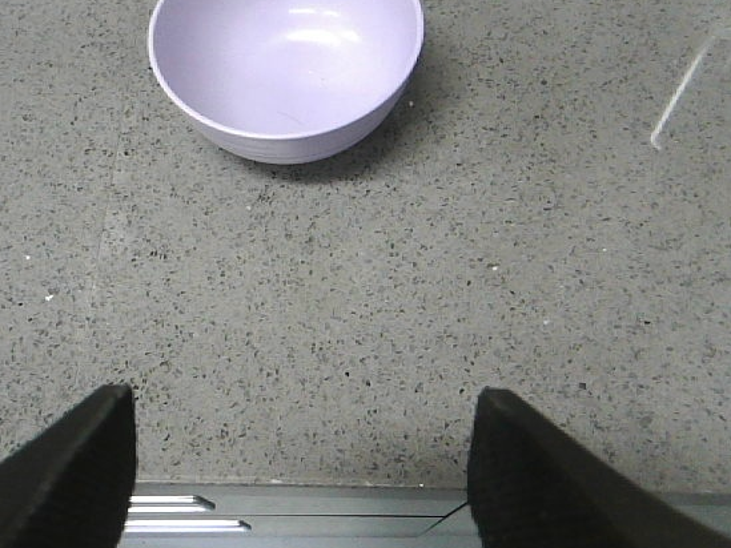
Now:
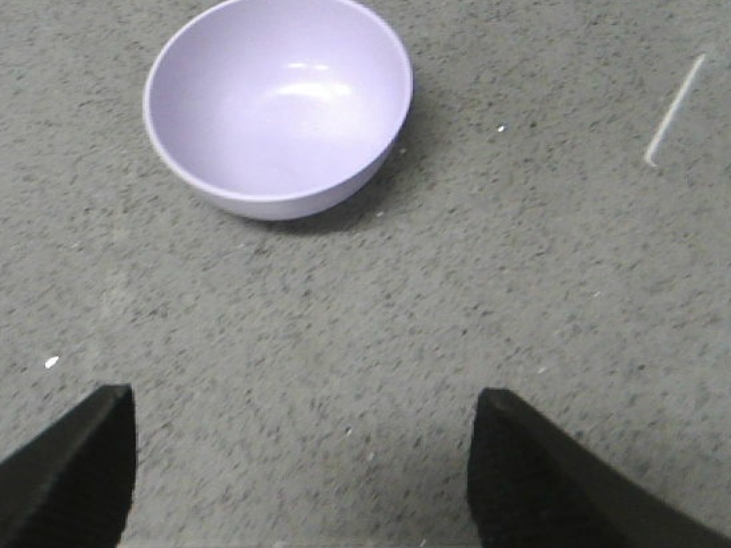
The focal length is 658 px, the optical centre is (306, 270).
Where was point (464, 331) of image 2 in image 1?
[468, 282]
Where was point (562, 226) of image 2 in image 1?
[570, 182]
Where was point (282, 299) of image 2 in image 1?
[285, 245]
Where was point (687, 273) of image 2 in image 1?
[694, 232]
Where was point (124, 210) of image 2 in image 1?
[125, 152]
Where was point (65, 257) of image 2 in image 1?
[65, 196]
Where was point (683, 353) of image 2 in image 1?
[688, 309]
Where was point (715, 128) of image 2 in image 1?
[727, 91]
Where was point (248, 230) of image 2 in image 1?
[251, 176]
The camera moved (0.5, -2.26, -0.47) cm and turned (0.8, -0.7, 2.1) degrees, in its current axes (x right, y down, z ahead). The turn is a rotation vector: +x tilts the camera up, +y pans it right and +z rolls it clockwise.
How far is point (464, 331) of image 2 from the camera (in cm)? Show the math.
In image 1: (468, 282)
Lens distortion: small
With the camera's turn undone = (468, 282) rotated by (-0.8, 0.7, -2.1) degrees = (477, 285)
Parallax in y = 285 - 331 = -46 px
Pixels from centre = 285 - 270 = 15 px
Depth = (focal length * move down - pixels from centre * move ahead) / parallax = (658 * (-2.26) - 15 * (-0.47)) / (-46) = (-1487.08 - (-7.05)) / (-46) = -1480.03 / (-46) = 32.2 cm
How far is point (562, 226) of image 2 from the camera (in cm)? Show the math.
In image 1: (570, 182)
Lens distortion: small
With the camera's turn undone = (570, 182) rotated by (-0.8, 0.7, -2.1) degrees = (576, 181)
Parallax in y = 181 - 226 = -45 px
Pixels from centre = 181 - 270 = -89 px
Depth = (focal length * move down - pixels from centre * move ahead) / parallax = (658 * (-2.26) - (-89) * (-0.47)) / (-45) = (-1487.08 - 41.83) / (-45) = -1528.91 / (-45) = 34.0 cm
